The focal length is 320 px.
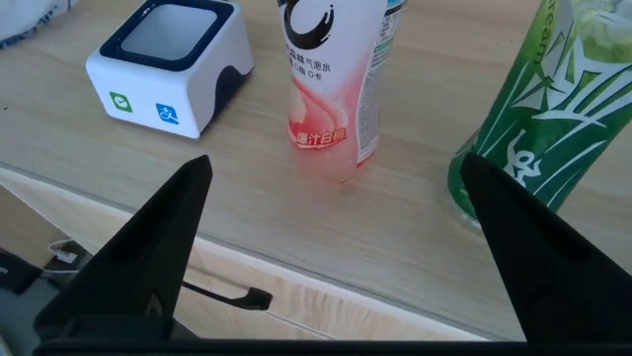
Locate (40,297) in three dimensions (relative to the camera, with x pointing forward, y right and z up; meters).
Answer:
(1.155, -0.972, -0.417)

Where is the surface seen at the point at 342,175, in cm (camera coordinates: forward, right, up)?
(23.0, 1.9, 0.2)

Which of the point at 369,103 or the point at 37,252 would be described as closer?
the point at 369,103

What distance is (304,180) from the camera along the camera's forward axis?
25.6 centimetres

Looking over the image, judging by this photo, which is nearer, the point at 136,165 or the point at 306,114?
the point at 306,114

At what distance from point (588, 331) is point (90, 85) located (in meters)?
0.402

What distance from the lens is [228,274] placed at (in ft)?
0.897

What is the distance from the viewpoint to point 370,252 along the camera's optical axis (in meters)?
0.223

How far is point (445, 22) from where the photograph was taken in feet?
1.251

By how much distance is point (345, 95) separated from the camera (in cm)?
17.7

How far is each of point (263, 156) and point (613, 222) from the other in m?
0.267

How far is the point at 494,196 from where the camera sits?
4.07 inches

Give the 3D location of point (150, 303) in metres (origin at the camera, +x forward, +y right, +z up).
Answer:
(0.077, -0.039, -0.029)

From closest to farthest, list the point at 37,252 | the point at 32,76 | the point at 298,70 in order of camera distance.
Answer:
the point at 298,70, the point at 32,76, the point at 37,252

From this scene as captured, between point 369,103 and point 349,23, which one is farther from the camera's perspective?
point 369,103

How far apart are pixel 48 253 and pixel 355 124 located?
147.6 cm

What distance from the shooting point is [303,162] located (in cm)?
22.9

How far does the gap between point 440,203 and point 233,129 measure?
18.2 centimetres

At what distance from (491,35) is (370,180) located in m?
0.249

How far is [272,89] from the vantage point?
316 mm

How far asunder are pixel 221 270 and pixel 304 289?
8.0 cm

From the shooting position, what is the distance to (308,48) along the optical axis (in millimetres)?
157

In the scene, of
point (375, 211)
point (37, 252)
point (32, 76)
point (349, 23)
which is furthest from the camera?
point (37, 252)
